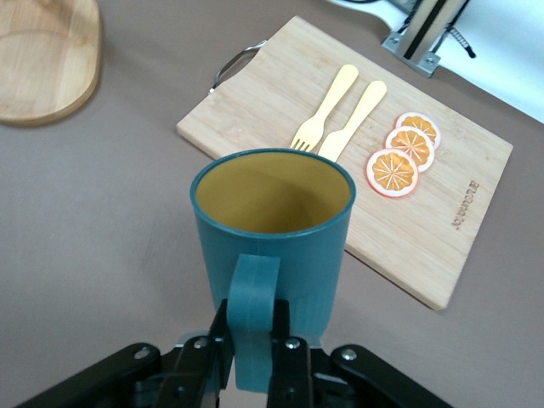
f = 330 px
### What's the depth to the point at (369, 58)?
approximately 44.8 cm

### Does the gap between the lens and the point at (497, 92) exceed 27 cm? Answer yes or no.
yes

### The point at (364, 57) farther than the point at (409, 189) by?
approximately 9.7 cm

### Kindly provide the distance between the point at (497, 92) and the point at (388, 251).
approximately 32.4 cm

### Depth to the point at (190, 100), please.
approximately 38.6 cm

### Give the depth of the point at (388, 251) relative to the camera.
approximately 32.6 cm

